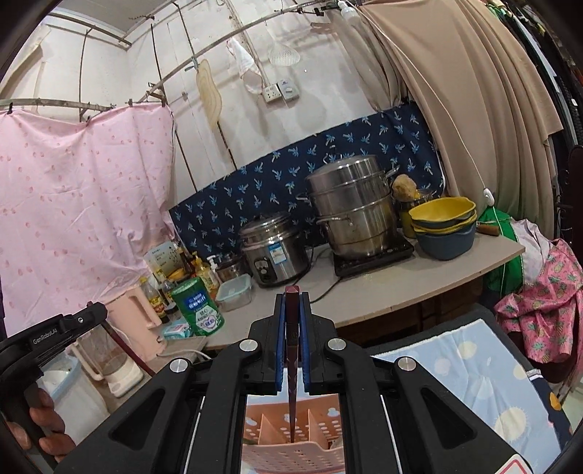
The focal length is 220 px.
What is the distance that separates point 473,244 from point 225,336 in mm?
881

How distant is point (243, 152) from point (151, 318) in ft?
3.046

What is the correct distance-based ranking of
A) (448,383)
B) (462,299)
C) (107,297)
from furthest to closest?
(107,297)
(462,299)
(448,383)

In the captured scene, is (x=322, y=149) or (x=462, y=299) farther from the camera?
(x=322, y=149)

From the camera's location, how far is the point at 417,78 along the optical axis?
0.674 m

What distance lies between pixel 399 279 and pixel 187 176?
1.231m

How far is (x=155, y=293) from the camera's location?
0.940 m

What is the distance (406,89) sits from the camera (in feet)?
2.613

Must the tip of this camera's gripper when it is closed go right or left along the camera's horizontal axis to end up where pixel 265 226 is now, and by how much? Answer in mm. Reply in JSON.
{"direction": "left", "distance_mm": 107}

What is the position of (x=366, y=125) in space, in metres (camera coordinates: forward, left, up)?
(0.908, -0.342, 0.553)

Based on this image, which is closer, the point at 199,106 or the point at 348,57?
the point at 348,57

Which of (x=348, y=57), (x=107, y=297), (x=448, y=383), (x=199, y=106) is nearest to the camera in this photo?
(x=448, y=383)

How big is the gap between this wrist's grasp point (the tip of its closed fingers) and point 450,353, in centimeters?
40.0

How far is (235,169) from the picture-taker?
3.819ft

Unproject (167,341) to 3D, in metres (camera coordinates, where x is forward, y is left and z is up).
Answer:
(0.681, 0.462, -0.352)

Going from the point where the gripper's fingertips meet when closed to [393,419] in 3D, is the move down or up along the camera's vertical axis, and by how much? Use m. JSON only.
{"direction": "down", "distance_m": 0.022}

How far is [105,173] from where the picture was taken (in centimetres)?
76.8

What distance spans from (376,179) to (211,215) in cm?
86.0

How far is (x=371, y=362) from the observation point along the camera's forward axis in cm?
6.7

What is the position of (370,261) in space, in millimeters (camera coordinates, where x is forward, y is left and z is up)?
(713, -254, -53)

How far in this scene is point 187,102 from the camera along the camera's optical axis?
106.3 centimetres

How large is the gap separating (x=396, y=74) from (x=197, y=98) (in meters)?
1.103

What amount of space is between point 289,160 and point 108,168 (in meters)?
0.915

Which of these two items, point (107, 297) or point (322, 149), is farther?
point (322, 149)

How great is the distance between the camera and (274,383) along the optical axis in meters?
0.065

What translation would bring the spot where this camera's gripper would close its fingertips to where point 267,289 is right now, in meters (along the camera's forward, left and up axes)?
(0.779, 0.104, -0.144)

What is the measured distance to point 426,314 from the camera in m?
0.654
